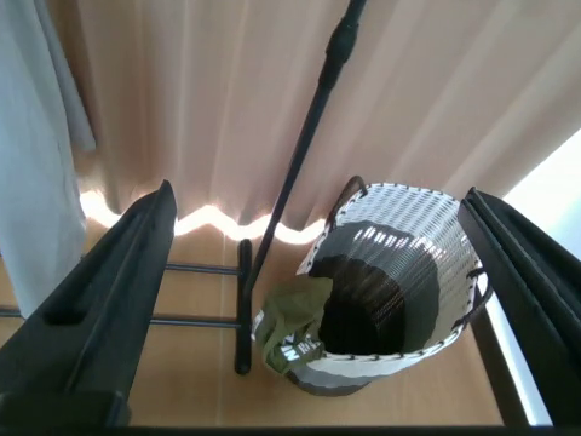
How far back from the lens is the spot at pixel <171, 175>, in centimeters? Answer in a sentence.
The spot at pixel <171, 175> sits 100.8 centimeters from the camera.
How far back from the lens is the spot at pixel <372, 130>, in centimeters? Answer in a sentence.
The spot at pixel <372, 130> sits 90.4 centimeters from the camera.
How far back from the lens is the spot at pixel <243, 99>, in centimeters? Answer in a sentence.
The spot at pixel <243, 99> sits 82.1 centimeters from the camera.
